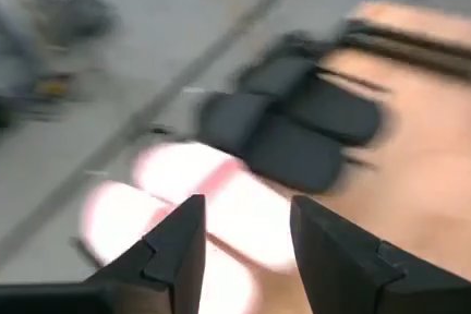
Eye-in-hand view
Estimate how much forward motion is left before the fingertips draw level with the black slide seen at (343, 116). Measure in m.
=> 0.352 meters
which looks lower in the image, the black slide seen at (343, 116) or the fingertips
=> the fingertips
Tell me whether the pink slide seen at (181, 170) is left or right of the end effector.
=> left
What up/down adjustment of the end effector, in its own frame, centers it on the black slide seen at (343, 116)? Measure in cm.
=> 5.7 centimeters down
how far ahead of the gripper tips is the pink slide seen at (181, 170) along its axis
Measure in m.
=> 0.322 meters
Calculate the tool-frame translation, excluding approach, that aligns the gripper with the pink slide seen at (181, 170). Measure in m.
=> 0.060 meters left; 0.121 meters down
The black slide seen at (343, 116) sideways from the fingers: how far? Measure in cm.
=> 15.1 centimeters right
